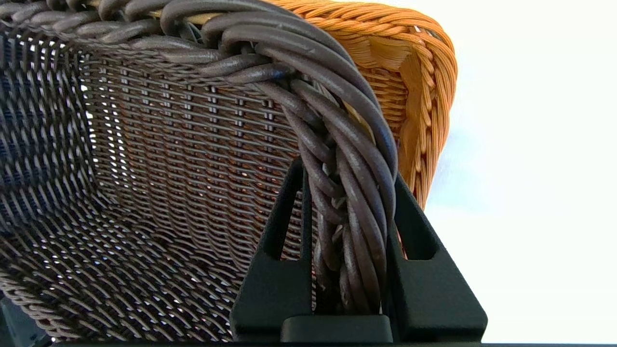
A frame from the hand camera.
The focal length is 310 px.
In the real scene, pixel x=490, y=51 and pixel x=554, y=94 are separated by 5.8 cm, point to point.
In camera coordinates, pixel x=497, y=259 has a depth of 30.5 cm.
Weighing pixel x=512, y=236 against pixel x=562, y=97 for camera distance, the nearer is pixel x=562, y=97.
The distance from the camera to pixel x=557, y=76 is 23.3 cm.
